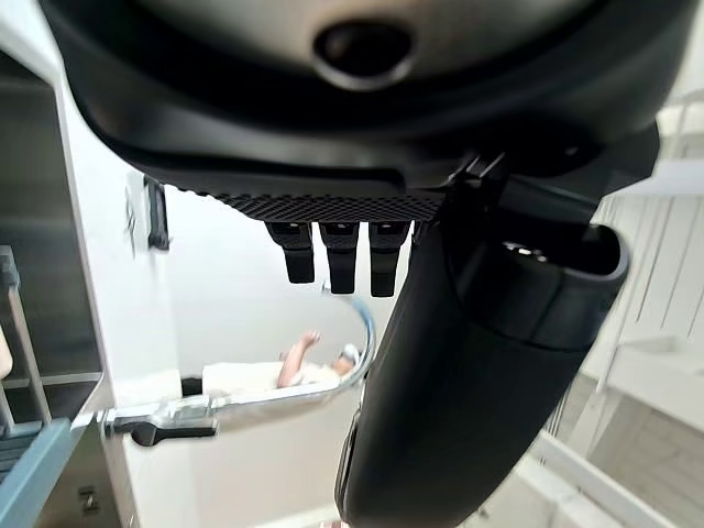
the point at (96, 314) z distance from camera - 45.1 centimetres
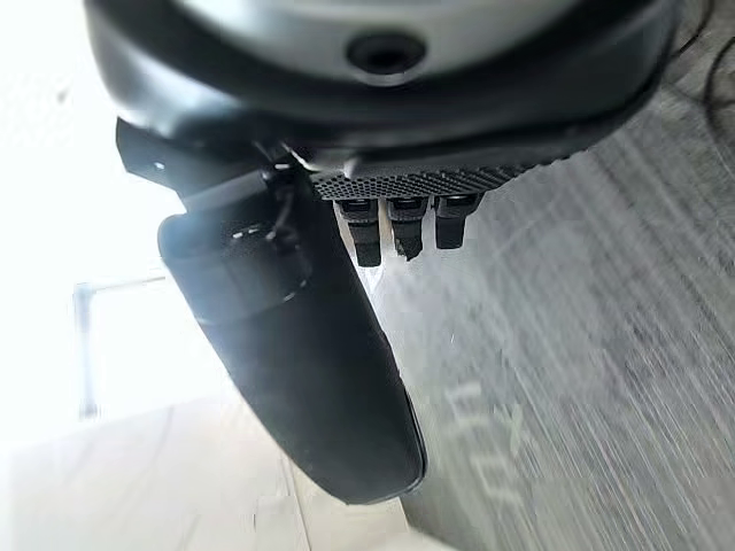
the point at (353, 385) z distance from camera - 6.9 centimetres
